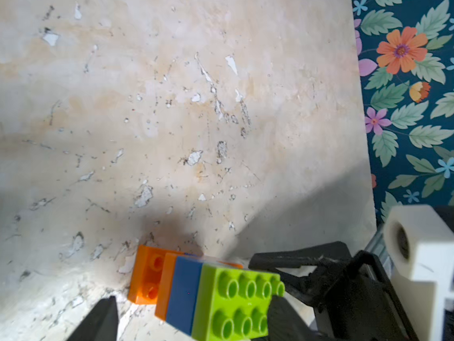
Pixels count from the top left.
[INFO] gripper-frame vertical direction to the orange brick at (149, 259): down
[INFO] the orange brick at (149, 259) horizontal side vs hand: left
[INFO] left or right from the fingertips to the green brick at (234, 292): right
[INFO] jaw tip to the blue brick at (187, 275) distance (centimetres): 4
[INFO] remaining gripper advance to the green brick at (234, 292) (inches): 1
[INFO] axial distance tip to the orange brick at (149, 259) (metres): 0.06
